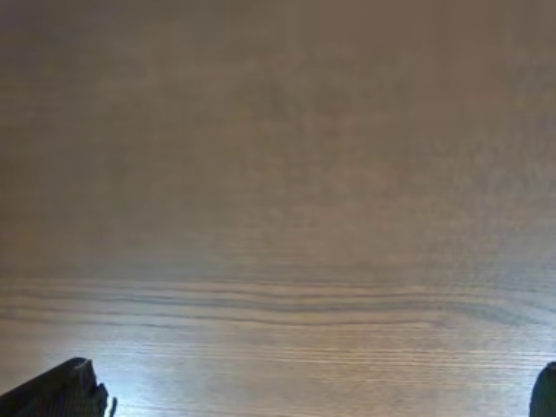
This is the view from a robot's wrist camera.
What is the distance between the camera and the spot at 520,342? 28.3 cm.
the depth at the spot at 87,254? 38.0 cm.
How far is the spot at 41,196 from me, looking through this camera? 38.7 cm.
